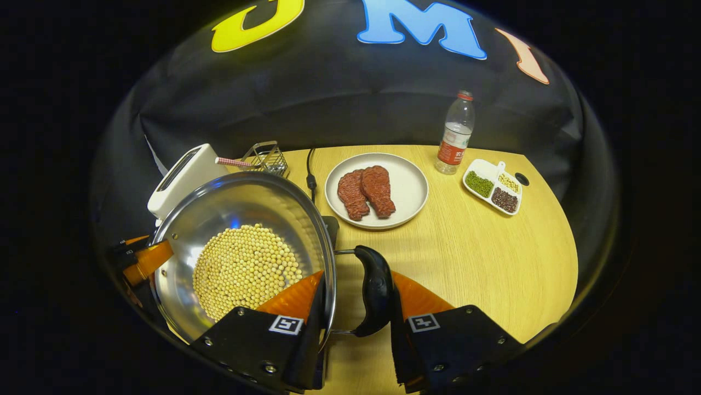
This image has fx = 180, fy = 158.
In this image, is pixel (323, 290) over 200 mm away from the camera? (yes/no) No
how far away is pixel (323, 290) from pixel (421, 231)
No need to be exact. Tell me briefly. Just about 234 mm.
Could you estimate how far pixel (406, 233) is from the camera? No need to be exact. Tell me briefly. Roughly 293 mm.
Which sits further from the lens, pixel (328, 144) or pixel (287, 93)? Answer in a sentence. The more distant is pixel (328, 144).
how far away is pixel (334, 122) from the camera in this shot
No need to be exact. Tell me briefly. Roughly 427 mm.
